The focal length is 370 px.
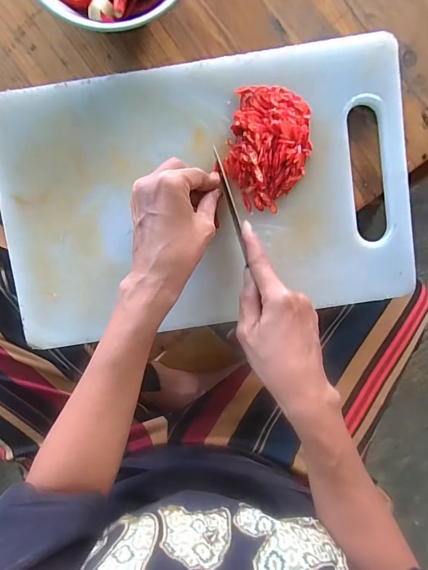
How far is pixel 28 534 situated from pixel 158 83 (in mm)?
393

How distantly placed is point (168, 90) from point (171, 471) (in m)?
0.388

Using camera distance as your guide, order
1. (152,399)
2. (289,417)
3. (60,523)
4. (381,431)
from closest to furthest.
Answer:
(60,523) → (289,417) → (152,399) → (381,431)

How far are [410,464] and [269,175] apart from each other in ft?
3.361

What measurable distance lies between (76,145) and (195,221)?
5.92 inches

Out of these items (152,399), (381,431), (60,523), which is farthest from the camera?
(381,431)

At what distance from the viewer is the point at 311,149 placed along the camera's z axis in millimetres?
382

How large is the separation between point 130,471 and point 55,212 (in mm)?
283

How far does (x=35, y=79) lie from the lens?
37.9cm

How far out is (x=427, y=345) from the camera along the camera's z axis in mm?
1041

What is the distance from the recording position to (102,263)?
375 millimetres

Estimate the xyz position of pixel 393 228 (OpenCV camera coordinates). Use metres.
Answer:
(0.175, -0.053, 0.394)

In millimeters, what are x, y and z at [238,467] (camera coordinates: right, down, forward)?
(26, 208, 402)

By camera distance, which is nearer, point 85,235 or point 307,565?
point 307,565

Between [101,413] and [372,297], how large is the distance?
0.286 metres

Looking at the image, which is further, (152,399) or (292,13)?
(152,399)

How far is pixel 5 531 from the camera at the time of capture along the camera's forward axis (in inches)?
9.19

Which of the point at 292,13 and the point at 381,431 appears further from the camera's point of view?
the point at 381,431

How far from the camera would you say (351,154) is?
15.65 inches

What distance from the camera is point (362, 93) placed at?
0.391 m

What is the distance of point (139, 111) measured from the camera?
0.373 metres

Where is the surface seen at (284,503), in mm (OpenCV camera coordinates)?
(71, 223, 360)

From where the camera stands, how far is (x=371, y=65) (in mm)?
390
